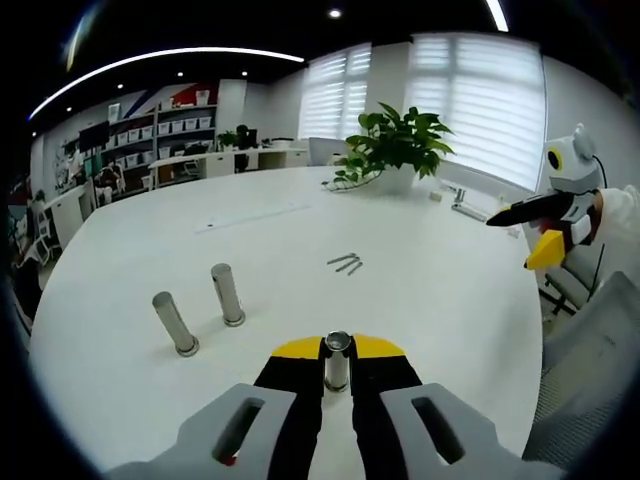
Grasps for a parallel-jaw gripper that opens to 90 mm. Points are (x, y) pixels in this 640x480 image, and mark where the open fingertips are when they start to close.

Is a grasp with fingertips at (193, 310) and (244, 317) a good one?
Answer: No

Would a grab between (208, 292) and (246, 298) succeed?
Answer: Yes

